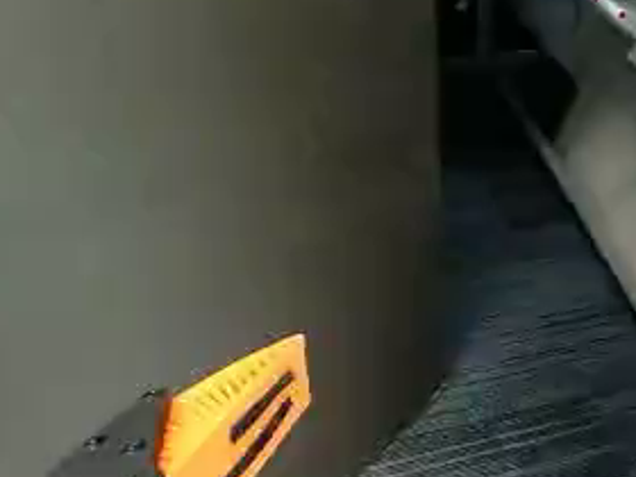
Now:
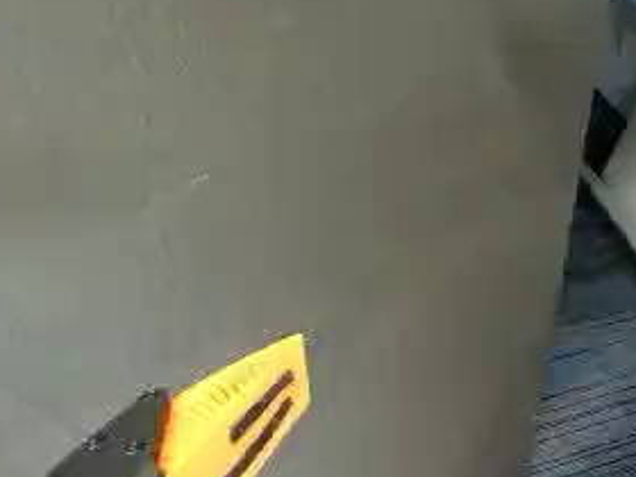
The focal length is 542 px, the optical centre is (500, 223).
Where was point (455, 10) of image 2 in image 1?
out of view
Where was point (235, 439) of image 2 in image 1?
on the gripper
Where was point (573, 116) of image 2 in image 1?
[412, 22]
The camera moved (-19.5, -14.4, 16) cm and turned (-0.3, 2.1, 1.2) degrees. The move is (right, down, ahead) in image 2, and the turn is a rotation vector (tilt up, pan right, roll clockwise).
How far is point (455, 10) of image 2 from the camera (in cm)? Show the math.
In image 1: out of view, so can't triangulate
Depth ≈ 29.0 cm
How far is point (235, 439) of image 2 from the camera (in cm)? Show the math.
In image 1: it moves with the camera, so can't triangulate
Depth ≈ 14.4 cm
